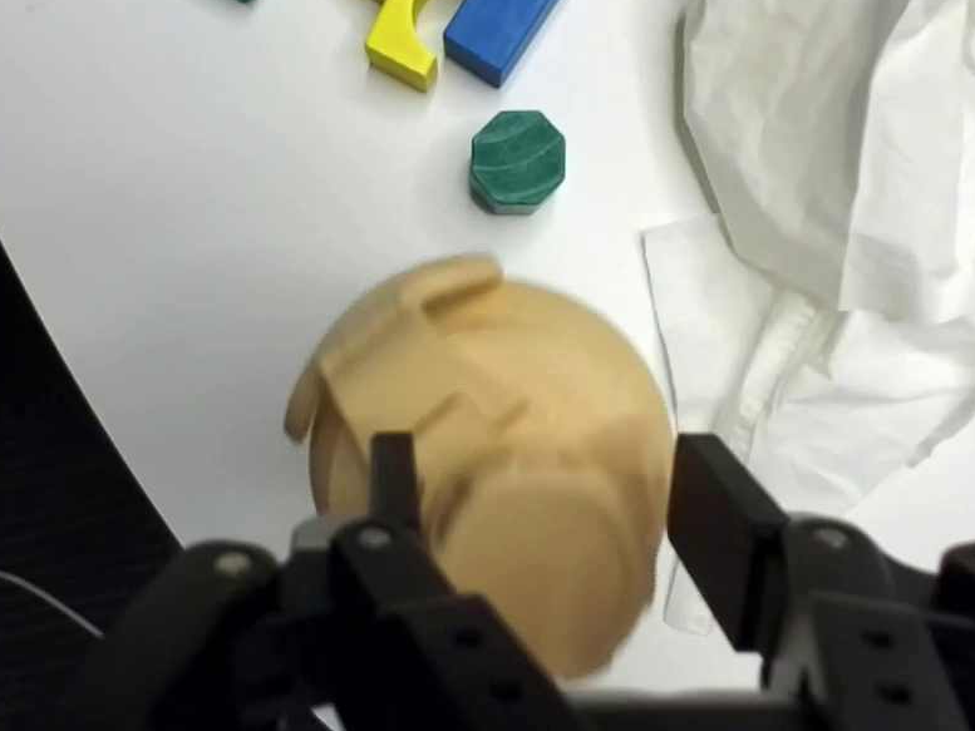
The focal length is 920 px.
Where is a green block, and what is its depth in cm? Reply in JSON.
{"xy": [520, 143], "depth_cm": 38.4}
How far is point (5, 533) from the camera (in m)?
1.332
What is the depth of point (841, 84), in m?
0.356
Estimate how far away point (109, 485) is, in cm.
131.4
